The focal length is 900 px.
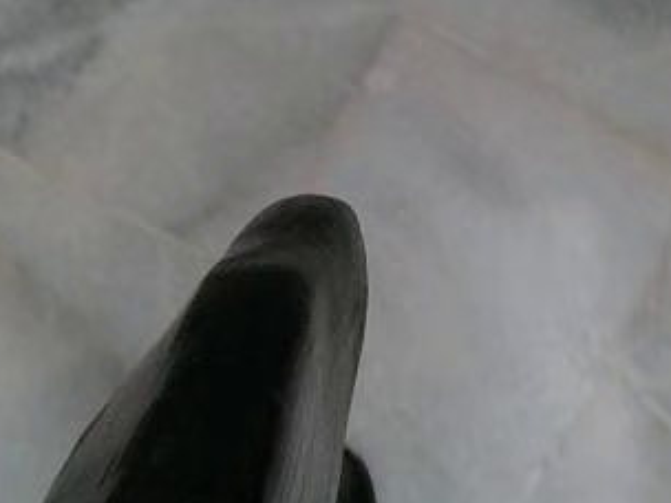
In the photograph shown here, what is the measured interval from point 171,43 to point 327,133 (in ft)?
0.50

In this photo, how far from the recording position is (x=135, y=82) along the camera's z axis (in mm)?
732

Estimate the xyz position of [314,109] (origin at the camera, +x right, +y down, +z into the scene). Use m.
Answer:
(-0.015, -0.113, 0.713)

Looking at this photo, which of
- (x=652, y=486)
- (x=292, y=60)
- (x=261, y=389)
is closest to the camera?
(x=261, y=389)

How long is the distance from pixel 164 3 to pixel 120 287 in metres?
0.24

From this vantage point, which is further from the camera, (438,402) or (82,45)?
(82,45)

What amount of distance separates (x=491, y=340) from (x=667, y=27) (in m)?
0.29

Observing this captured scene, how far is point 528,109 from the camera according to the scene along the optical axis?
2.281 feet

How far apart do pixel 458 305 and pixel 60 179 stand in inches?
12.77

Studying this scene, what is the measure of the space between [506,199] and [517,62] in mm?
114

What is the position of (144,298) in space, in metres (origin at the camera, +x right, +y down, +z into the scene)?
(-0.141, 0.035, 0.697)

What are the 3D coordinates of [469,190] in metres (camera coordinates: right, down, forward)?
(0.105, -0.047, 0.688)

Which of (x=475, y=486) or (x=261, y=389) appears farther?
(x=475, y=486)

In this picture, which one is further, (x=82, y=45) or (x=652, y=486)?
(x=82, y=45)

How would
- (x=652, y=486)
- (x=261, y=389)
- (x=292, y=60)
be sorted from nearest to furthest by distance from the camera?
(x=261, y=389), (x=652, y=486), (x=292, y=60)

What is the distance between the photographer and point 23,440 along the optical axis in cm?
68.9

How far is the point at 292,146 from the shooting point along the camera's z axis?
70.8 cm

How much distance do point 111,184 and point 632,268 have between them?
1.334 feet

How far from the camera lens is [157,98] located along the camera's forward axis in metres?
0.73

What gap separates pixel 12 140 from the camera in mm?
733

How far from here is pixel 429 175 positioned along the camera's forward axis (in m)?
0.69

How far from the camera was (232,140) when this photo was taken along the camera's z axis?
2.342 ft

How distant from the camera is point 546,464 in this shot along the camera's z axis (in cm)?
64.3
